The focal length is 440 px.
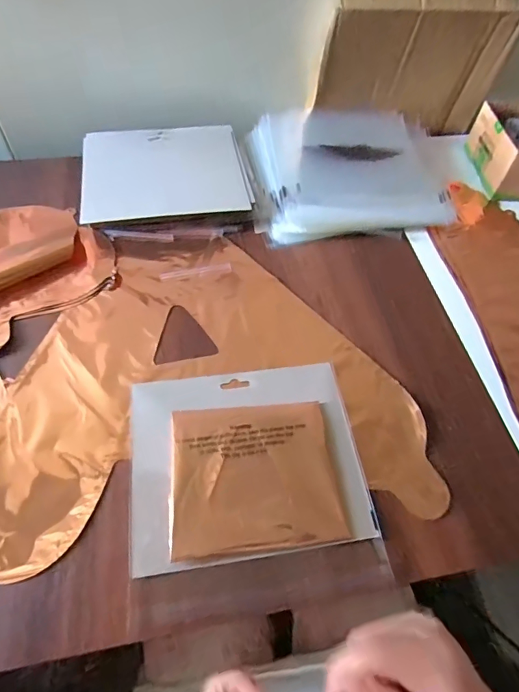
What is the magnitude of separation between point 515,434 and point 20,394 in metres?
0.460

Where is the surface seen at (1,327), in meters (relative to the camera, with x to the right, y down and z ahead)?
(-0.259, -0.018, 0.437)

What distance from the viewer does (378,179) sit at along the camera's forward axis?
0.563m

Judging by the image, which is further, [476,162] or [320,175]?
[476,162]

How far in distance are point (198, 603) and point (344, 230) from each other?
0.421m

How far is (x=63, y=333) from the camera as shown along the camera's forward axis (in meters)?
0.439

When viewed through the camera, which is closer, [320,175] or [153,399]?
[153,399]

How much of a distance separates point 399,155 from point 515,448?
0.394 metres

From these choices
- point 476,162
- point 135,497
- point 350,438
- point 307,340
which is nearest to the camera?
point 135,497

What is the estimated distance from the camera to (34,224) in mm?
512

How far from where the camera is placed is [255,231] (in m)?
0.537

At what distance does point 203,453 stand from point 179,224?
0.296 metres

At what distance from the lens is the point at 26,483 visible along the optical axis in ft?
1.173

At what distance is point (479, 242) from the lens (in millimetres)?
553

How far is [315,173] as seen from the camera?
560 mm

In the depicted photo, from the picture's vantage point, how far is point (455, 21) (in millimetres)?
526

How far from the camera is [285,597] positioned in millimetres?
321

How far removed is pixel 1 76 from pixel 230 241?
1.169 ft

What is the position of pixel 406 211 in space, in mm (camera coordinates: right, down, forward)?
(184, -168, 546)

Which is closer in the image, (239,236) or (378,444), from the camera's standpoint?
(378,444)

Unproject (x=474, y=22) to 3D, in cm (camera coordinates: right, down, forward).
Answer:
(26.1, -39.2, 53.0)

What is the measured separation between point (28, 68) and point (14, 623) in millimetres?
617

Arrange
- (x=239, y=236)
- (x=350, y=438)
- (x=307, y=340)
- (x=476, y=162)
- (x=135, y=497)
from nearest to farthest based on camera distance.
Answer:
(x=135, y=497), (x=350, y=438), (x=307, y=340), (x=239, y=236), (x=476, y=162)
